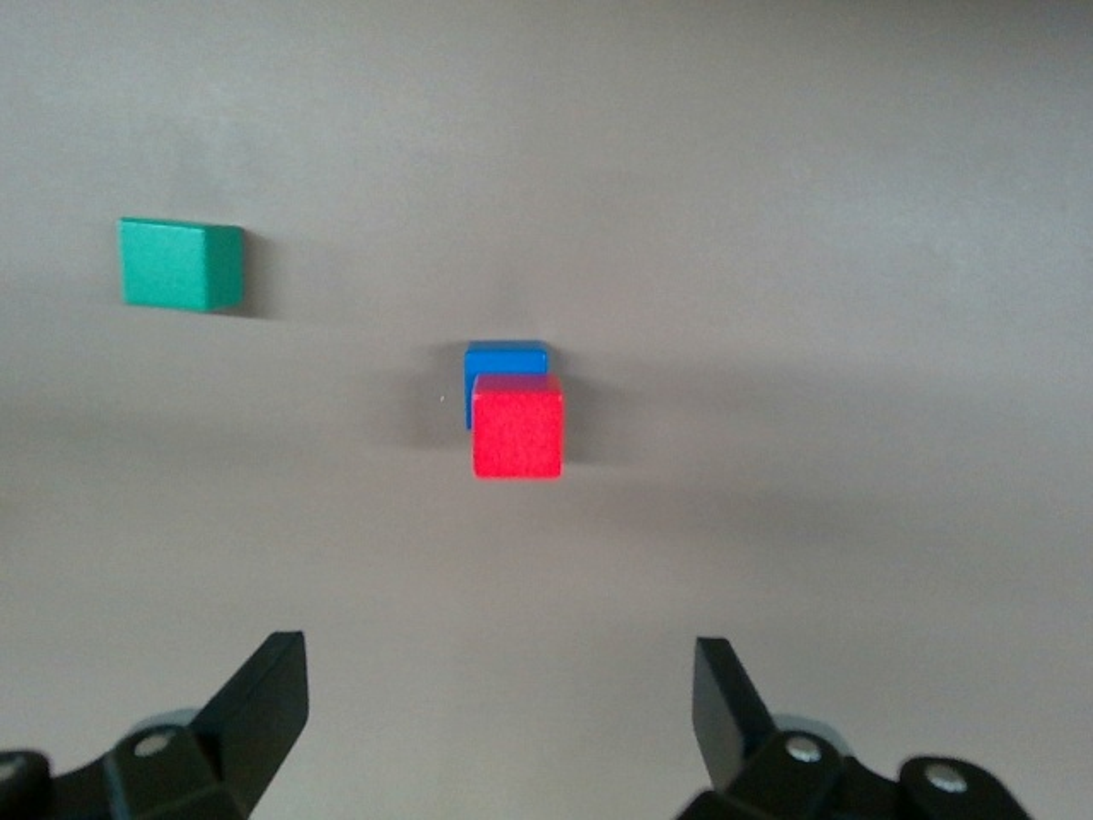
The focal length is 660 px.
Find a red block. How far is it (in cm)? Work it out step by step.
Pixel: (518, 410)
Edges: (472, 426), (562, 426)
Apparent size = 562 − 472 = 90 px
Actual size ≈ 4.7 cm
Depth = focal length × actual size ÷ apparent size = 660 × 4.7 ÷ 90 = 34.5 cm
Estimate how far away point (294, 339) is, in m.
0.436
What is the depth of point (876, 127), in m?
0.416
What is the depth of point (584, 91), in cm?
40.5
